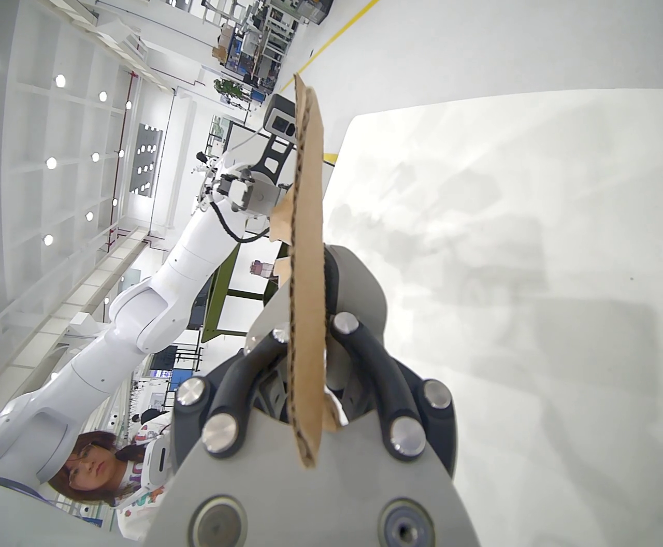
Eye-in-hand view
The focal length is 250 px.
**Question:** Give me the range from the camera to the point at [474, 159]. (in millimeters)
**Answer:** About 280 mm.

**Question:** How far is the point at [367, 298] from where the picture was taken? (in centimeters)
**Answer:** About 10.5 cm.

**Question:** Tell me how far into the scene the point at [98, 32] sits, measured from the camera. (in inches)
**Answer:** About 120.4 in.

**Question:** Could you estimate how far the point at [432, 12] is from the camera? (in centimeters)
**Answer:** About 124.3 cm.

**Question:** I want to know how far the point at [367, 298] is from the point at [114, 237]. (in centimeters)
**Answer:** About 712.2 cm.

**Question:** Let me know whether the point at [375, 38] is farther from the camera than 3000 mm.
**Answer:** No.

